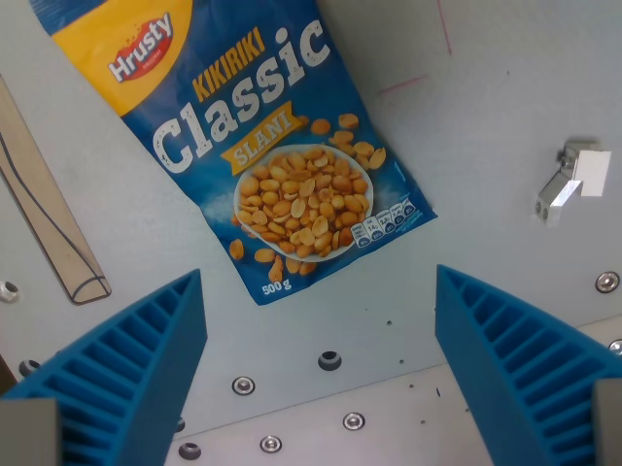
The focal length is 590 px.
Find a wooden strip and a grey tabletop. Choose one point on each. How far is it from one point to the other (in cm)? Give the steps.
Wooden strip: at (44, 209), depth ≈ 40.4 cm
Grey tabletop: at (486, 116), depth ≈ 38.4 cm
Gap across the image ≈ 30.0 cm
Depth gap = 40.4 − 38.4 = 2.0 cm
Straight-line distance = √(gap across the image² + depth gap²) = √(30.0² + 2.0²) = 30.1 cm
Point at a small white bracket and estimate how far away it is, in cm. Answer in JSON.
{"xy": [571, 180], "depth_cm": 38.3}
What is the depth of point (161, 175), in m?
0.396
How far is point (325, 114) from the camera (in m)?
0.347
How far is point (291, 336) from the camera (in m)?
0.451
